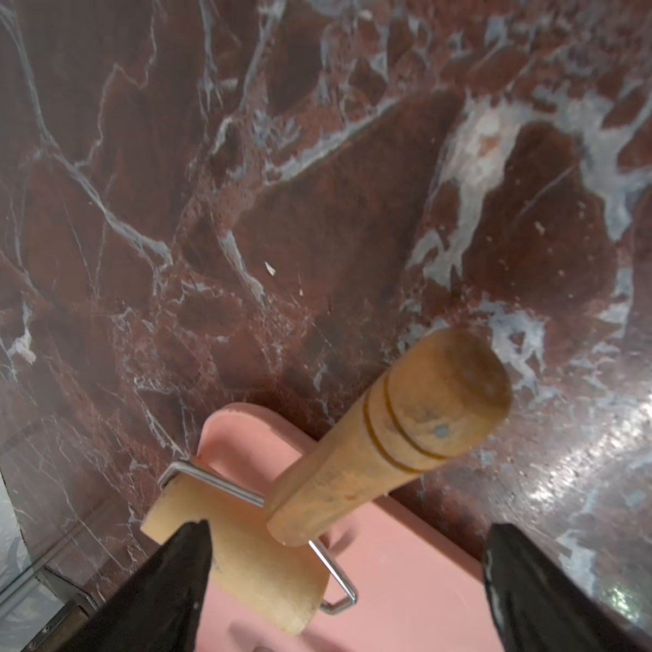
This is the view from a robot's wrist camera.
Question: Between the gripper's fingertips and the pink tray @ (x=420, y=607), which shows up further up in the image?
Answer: the gripper's fingertips

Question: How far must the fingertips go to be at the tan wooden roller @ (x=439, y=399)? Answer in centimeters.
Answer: 4.2 cm

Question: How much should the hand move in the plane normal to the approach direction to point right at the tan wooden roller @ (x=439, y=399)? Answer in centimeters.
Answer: 2.2 cm to the right / 3.5 cm up

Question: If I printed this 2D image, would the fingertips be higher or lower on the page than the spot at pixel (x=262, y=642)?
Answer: higher

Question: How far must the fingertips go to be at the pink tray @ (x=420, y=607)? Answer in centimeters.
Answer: 14.3 cm

